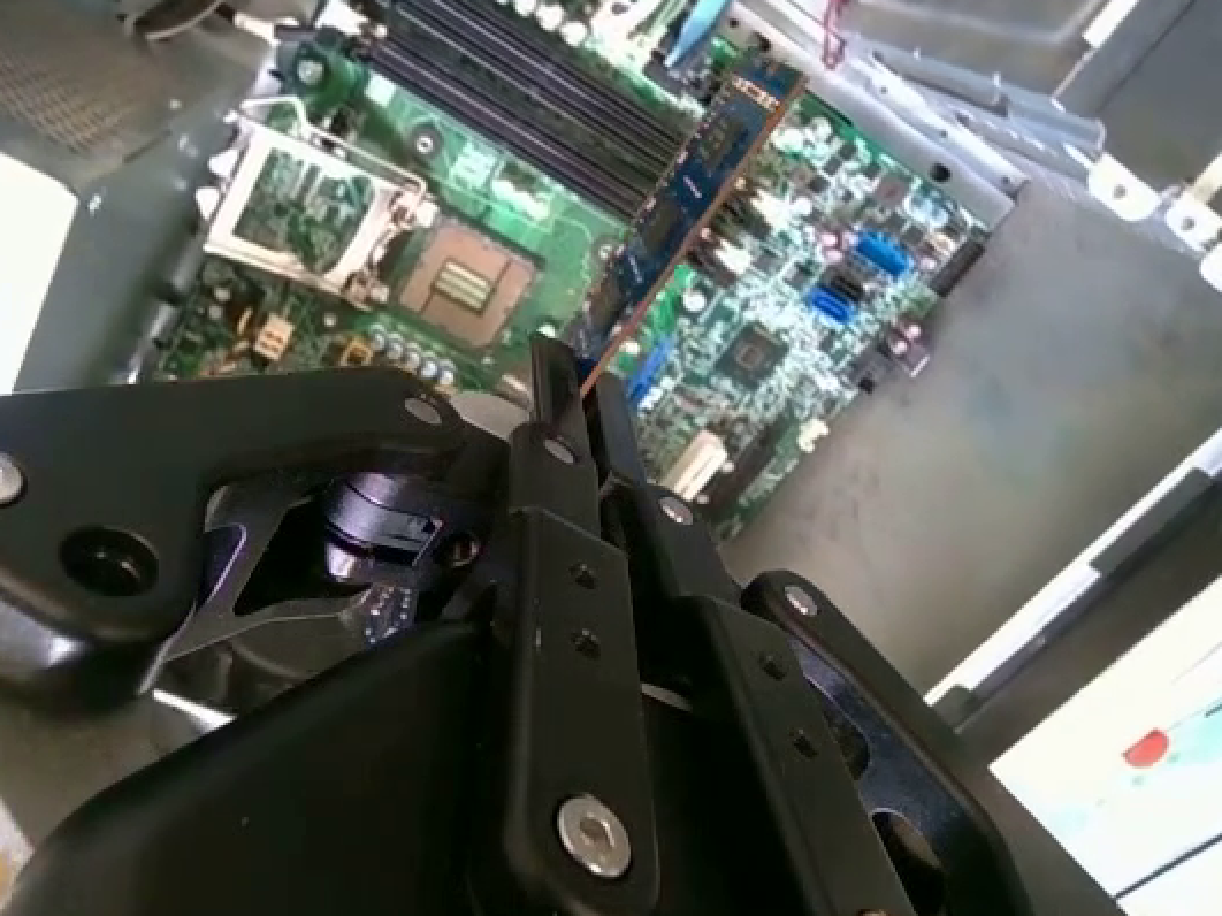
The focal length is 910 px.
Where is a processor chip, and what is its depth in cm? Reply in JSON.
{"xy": [468, 281], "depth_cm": 33.5}
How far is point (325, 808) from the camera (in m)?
0.063
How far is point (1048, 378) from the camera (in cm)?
28.5
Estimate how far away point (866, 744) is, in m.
0.102
